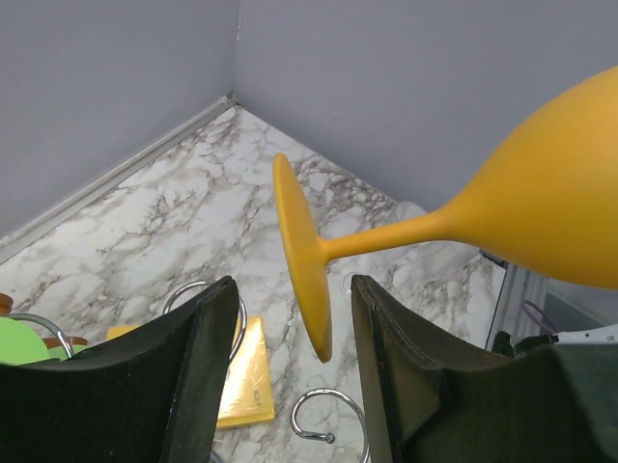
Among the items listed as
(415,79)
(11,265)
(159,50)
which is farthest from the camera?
(415,79)

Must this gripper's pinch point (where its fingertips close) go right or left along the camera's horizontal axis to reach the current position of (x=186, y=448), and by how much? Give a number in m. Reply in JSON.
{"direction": "left", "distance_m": 0.021}

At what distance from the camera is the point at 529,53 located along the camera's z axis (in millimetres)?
581

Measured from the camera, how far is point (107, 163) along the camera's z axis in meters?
0.680

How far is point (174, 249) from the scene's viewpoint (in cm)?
62.7

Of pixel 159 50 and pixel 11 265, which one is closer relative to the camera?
pixel 11 265

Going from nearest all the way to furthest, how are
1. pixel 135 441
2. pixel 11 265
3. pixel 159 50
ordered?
pixel 135 441 → pixel 11 265 → pixel 159 50

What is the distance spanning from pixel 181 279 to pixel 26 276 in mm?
214

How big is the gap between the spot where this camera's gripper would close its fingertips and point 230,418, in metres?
0.420

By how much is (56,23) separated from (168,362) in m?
0.570

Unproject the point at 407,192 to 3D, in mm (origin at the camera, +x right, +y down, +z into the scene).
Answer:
(215, -101, 864)

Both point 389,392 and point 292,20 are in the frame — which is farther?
point 292,20

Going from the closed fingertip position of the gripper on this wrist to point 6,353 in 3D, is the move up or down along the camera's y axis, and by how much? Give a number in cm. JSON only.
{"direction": "down", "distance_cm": 4.1}

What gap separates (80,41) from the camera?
51.0 cm

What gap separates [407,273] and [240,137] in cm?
45.3

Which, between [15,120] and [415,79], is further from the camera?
[415,79]

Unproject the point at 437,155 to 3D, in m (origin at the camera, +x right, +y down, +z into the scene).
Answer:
(0.255, -0.165, 0.770)

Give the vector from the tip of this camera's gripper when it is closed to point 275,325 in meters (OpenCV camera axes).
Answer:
(-0.051, 0.122, 0.447)

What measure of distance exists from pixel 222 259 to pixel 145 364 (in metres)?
0.586

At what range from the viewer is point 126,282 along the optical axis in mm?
575

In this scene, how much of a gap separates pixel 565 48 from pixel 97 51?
687mm

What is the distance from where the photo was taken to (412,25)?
63.7cm

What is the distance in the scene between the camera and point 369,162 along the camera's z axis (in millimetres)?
861

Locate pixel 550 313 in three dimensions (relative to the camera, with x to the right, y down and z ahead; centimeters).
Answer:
(48.1, 15.4, 75.7)

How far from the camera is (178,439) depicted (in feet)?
0.260

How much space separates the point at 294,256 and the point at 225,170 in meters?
0.684

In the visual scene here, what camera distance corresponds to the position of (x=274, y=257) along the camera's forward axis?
0.667 meters
